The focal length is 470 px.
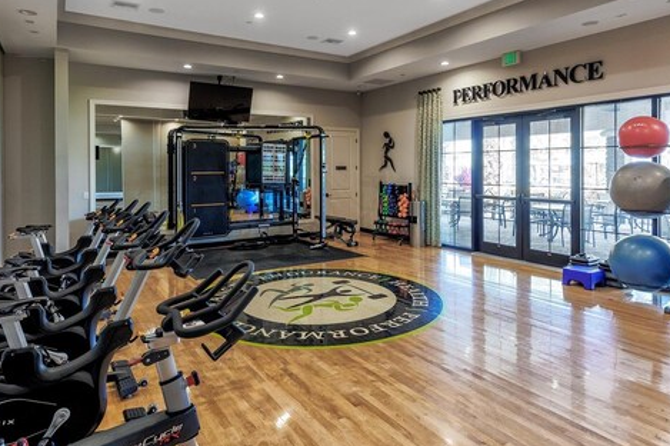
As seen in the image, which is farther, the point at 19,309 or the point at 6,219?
the point at 6,219

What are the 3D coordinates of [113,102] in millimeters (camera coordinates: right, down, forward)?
(-3823, -2086, 7872)

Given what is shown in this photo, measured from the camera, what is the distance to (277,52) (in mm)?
8280

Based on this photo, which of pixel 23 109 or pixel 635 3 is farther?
pixel 23 109

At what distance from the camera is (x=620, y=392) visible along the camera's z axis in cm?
325

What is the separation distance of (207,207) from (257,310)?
394 centimetres

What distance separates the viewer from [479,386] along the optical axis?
332 centimetres

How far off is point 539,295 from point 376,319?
225 centimetres

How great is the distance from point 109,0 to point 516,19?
5.27 m

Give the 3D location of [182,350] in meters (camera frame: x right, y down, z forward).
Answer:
(-1.31, 1.09, 4.01)

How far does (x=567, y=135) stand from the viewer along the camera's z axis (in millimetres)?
6881

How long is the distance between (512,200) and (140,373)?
6.36 m

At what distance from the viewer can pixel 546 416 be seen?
115 inches

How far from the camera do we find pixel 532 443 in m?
2.64

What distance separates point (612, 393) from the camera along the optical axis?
3.23 metres

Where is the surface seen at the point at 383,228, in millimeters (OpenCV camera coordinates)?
(1016, 96, 9868)

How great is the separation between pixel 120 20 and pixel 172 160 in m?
2.58

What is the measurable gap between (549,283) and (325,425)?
4.53 m

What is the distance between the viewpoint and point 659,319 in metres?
4.83

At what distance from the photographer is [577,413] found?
2.97m

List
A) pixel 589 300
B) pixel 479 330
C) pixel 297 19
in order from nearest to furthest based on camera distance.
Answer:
pixel 479 330 < pixel 589 300 < pixel 297 19

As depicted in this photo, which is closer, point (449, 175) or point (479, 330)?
point (479, 330)

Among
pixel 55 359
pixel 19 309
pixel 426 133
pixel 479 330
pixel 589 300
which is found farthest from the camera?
pixel 426 133
